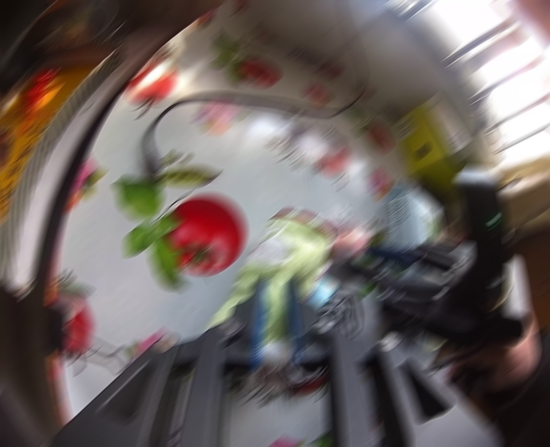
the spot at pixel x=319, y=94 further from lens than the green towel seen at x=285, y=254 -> Yes
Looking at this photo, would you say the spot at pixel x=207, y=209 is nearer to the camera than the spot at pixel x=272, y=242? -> No
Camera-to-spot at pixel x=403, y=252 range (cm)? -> 18.2 cm
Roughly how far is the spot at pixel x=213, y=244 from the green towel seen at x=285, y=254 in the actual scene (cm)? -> 7.2 cm
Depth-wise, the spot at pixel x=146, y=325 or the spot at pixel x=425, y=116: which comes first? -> The spot at pixel x=146, y=325
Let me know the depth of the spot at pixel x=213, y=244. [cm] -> 17.8 cm
